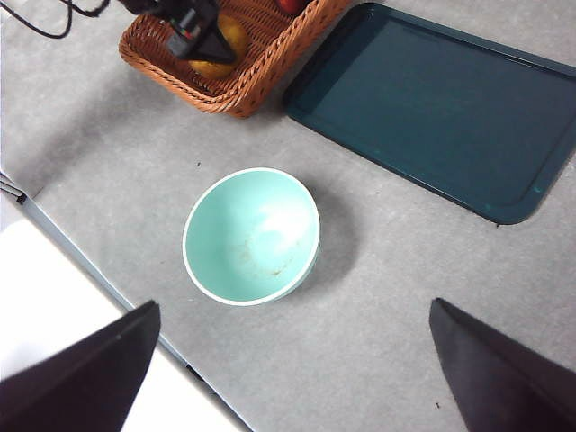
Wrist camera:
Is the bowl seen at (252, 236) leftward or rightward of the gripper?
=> Left.
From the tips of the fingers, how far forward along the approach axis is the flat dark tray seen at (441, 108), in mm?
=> About 295 mm.
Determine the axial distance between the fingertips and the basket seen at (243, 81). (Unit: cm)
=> About 30.4 cm.
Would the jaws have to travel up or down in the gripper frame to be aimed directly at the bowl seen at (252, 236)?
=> Down.
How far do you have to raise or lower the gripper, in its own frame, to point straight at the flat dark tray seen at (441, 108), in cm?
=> Up by 2.6 cm.
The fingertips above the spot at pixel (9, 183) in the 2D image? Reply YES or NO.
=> NO.
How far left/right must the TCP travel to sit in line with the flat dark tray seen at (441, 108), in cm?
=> Right by 13.9 cm.
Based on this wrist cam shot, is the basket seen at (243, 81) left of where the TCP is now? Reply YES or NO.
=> YES.
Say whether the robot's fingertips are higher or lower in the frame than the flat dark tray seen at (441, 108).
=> Lower.
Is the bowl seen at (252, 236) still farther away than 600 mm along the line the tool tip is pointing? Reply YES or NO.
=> NO.
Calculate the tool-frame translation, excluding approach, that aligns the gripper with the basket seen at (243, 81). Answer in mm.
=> Left by 50 mm / up by 50 mm.
